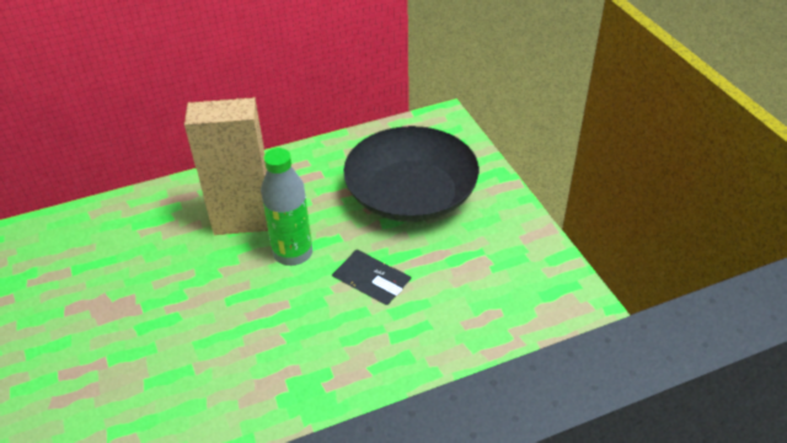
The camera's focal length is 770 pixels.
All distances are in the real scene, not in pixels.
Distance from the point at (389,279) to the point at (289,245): 12.8 cm
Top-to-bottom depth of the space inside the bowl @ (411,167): 3.9 cm
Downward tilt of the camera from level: 45 deg
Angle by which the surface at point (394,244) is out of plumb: 90 deg
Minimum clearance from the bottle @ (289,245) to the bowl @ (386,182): 6.9 cm
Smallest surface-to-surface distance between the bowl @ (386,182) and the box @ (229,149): 9.6 cm
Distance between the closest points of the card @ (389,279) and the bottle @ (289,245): 3.9 cm
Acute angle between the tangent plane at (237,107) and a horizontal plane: 0 deg
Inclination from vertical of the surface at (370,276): 90 deg
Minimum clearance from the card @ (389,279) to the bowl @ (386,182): 5.0 cm
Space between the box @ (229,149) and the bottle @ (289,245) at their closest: 2.1 cm
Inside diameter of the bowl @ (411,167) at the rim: 17.7 cm
